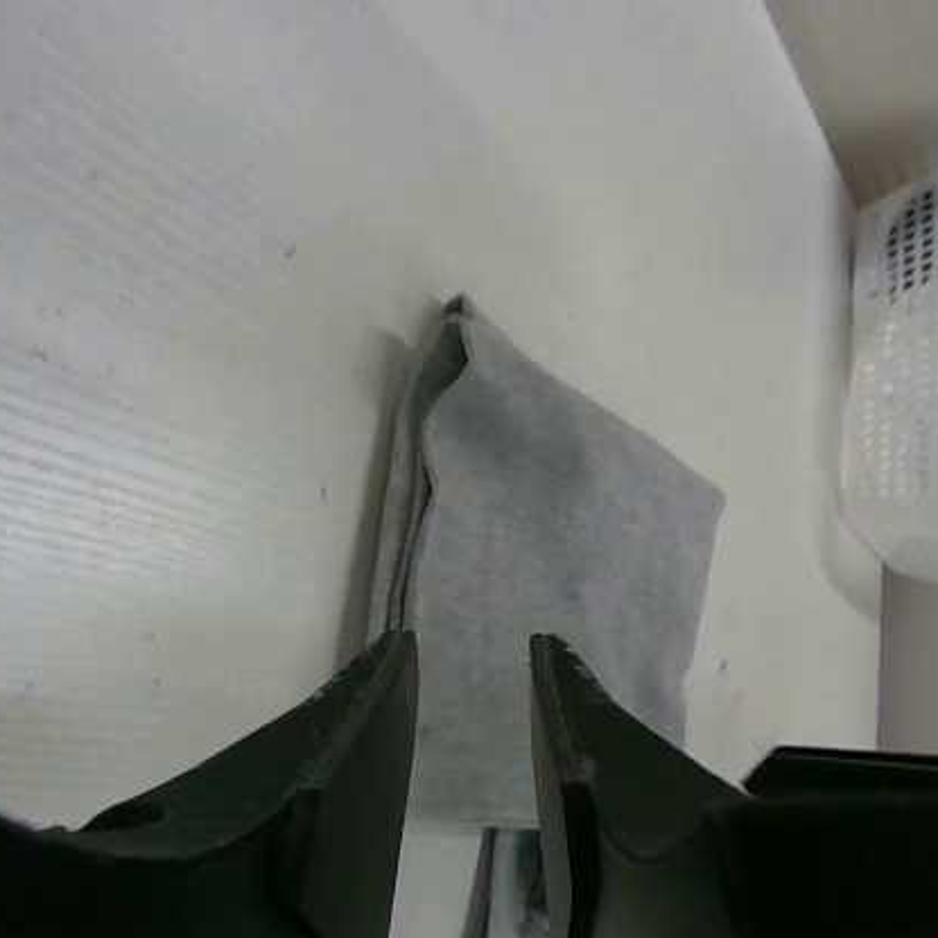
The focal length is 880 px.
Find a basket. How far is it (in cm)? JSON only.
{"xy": [932, 385], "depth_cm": 66.3}
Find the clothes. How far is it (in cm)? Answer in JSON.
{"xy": [559, 543], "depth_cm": 30.8}
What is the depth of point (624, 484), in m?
0.33
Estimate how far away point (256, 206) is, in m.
0.22
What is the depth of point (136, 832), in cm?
6.8
